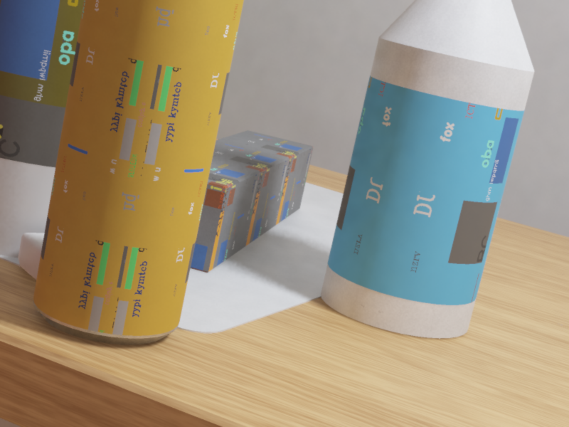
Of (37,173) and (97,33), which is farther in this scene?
(37,173)

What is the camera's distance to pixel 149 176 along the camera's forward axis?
360 mm

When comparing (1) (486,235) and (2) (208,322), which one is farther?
(1) (486,235)

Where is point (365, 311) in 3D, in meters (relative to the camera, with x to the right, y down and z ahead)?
(0.035, 0.041, 0.463)

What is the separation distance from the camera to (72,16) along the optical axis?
431 millimetres

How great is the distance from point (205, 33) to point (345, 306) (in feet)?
0.52

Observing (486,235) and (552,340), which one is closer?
(486,235)

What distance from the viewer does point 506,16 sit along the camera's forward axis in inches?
17.72

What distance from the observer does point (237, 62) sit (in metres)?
1.06

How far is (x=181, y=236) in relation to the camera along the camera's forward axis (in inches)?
14.78

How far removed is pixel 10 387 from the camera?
36.5 cm

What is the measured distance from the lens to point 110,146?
35.8 cm

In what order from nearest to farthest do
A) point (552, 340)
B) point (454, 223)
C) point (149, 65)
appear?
point (149, 65)
point (454, 223)
point (552, 340)

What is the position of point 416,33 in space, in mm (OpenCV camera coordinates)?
(54, -74, 446)

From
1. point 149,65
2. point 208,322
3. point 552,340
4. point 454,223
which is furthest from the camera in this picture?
point 552,340

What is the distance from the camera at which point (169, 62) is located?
0.35 meters

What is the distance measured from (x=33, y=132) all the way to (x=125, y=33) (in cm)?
10.5

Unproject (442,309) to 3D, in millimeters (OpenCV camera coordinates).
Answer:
(67, 41, 462)

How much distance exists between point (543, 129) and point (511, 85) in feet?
1.72

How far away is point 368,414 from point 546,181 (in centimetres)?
63.2

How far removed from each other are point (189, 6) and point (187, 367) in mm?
121

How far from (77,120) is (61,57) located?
80 mm

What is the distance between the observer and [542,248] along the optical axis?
71.6 cm
